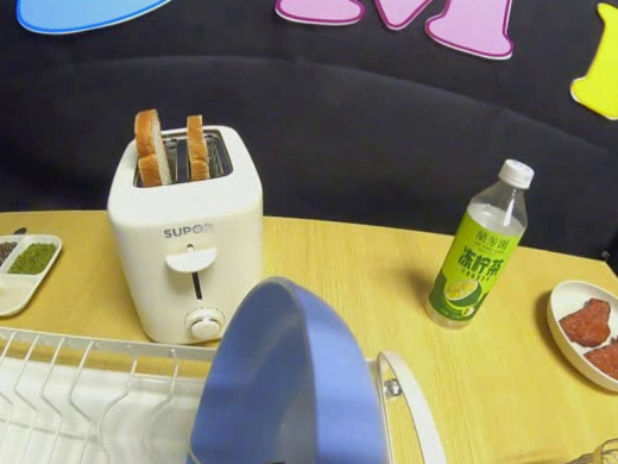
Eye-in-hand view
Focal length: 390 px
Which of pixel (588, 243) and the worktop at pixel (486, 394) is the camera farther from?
Pixel (588, 243)
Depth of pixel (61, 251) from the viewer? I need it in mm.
About 423 mm
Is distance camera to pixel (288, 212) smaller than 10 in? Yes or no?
No
